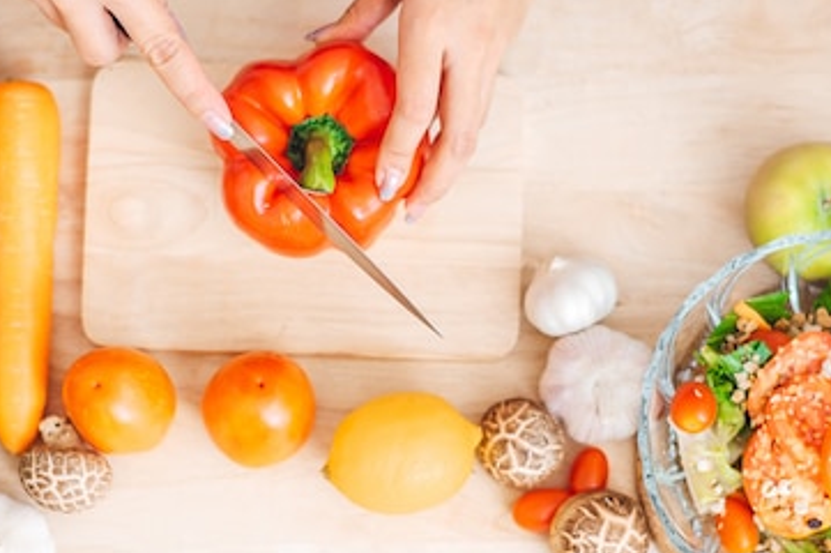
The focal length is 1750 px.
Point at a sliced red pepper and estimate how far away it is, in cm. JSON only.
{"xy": [314, 146], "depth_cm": 87.2}
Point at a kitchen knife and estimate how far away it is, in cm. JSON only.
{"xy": [321, 217], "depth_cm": 87.5}
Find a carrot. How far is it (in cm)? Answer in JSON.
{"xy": [19, 252], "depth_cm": 92.4}
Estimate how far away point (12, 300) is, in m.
0.922
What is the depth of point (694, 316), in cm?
92.5
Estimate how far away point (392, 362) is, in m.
0.946
